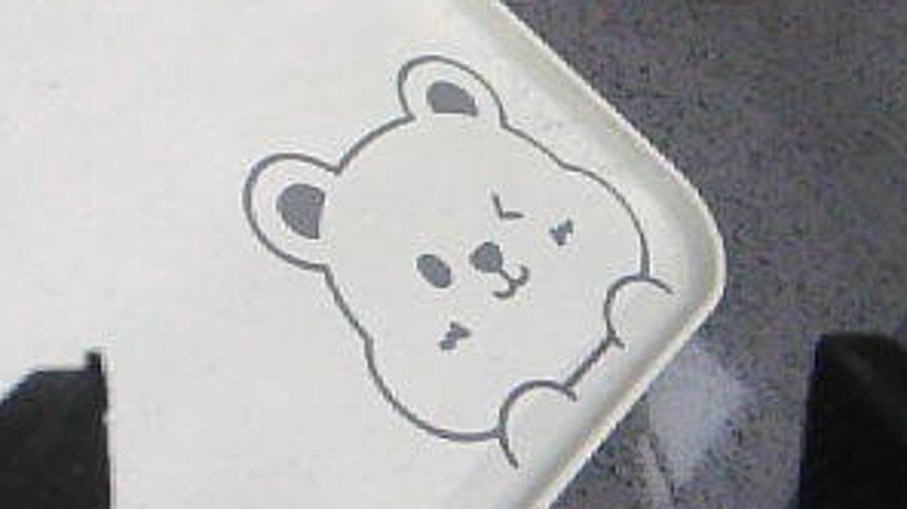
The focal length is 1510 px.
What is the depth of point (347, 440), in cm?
35.4
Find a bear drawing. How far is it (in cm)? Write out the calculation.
Location: (473, 256)
Opposite edges: (346, 153), (586, 372)
Span in pixels = sqrt((586 - 346)**2 + (372 - 153)**2) = 325 px
Actual span ~ 8.7 cm
Distance = focal length * actual span / span in pixels = 1510 * 8.7 / 325 = 40.4 cm
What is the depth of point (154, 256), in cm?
36.3
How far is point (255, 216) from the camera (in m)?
0.384
